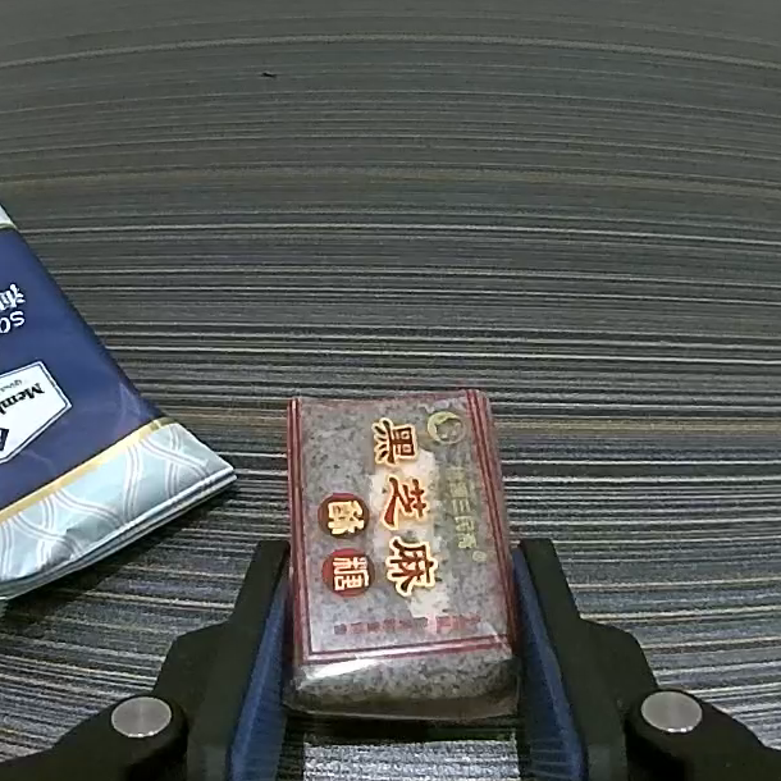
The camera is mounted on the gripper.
the sesame bar_width (cm): 3.0
the sesame bar distance from lens (cm): 11.6
